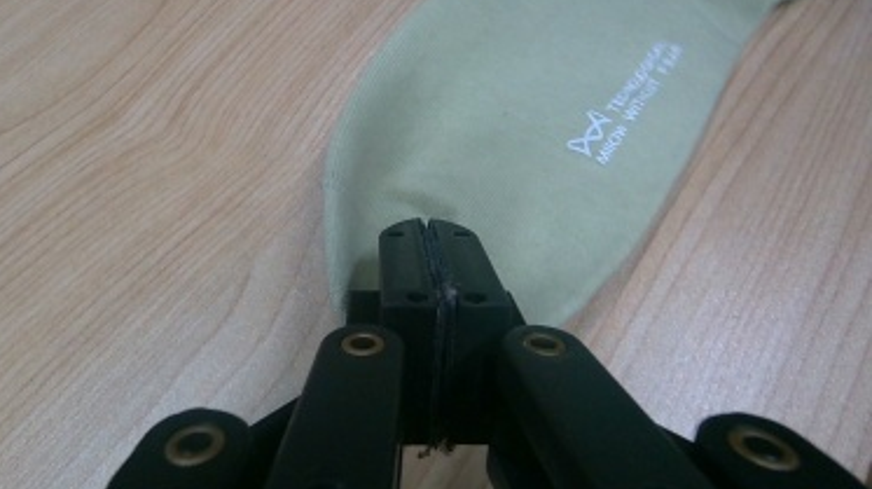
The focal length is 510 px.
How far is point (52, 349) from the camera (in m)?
0.12
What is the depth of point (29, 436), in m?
0.11
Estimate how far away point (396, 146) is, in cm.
11.4
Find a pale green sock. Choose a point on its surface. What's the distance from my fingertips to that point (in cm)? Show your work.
Where the fingertips would meet: pixel (419, 282), depth ≈ 11.4 cm
Pale green sock: pixel (529, 108), depth ≈ 11.4 cm
Forward = object depth - fingertip depth = 11.4 - 11.4 = 0.0 cm
Right of the fingertips ≈ 2.5 cm
Down from the fingertips ≈ -3.9 cm
Total distance = √(forward² + right² + down²) = √(0.0² + 2.5² + (-3.9)²) = 4.6 cm
